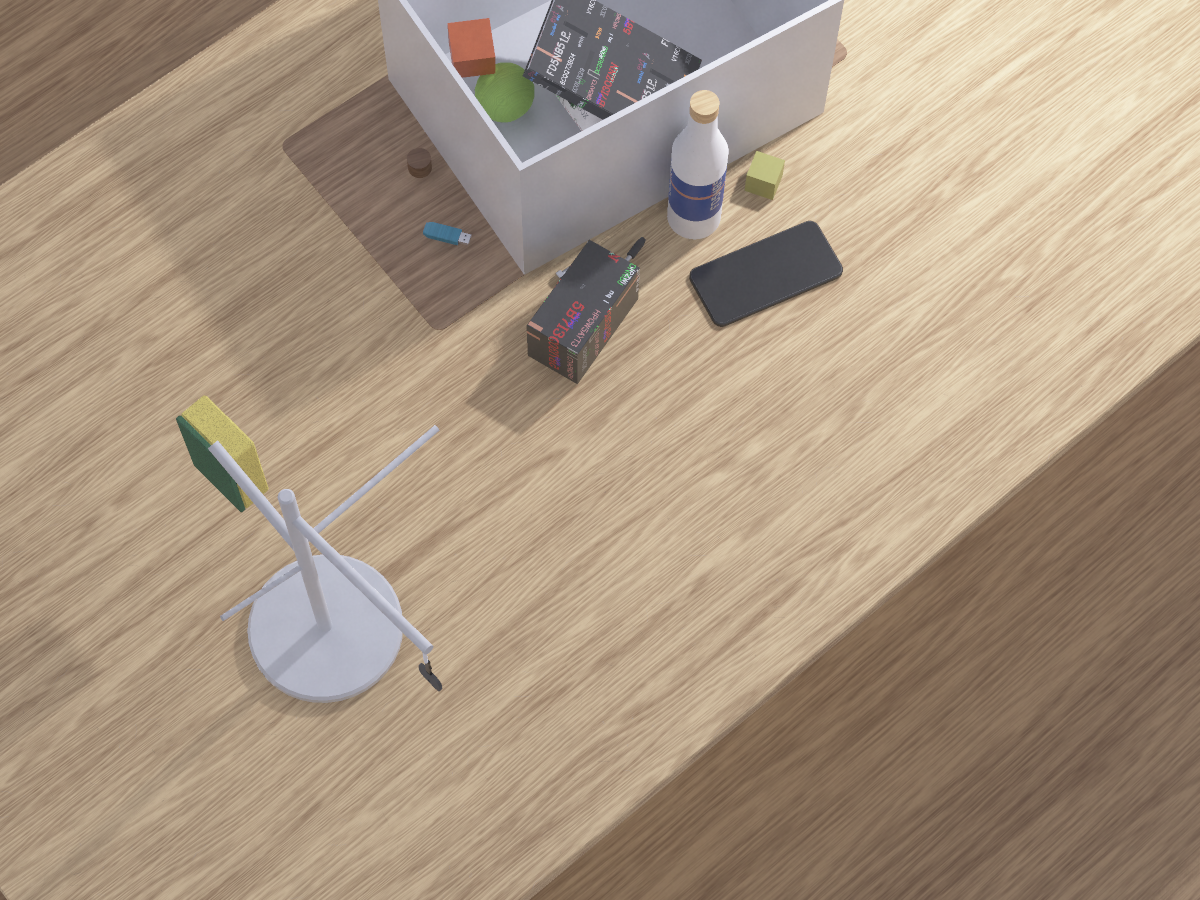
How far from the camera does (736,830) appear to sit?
9.566 ft

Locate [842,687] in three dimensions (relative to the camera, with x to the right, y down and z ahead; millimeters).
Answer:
(323, 316, 2996)

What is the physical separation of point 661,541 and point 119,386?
0.61 m

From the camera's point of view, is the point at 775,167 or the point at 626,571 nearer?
the point at 626,571

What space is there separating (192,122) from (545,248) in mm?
443

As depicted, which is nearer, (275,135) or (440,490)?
(440,490)

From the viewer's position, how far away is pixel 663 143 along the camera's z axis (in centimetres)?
241.0

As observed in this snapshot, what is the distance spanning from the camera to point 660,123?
2369 mm

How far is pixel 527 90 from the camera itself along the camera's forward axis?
2515 millimetres

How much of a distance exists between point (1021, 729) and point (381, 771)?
1.06 m

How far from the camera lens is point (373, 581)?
232.0 centimetres

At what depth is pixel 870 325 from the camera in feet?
8.08

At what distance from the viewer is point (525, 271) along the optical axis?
8.125 feet

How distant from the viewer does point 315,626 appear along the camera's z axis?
2299 millimetres

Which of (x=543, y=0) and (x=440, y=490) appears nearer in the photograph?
(x=440, y=490)

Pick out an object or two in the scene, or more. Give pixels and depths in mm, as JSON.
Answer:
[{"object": "phone", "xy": [765, 273], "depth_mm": 2478}, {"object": "cube", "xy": [764, 175], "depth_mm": 2499}]

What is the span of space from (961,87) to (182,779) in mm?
1169

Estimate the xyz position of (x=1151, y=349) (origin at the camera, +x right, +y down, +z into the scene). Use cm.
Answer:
(60.1, -11.0, 245.4)
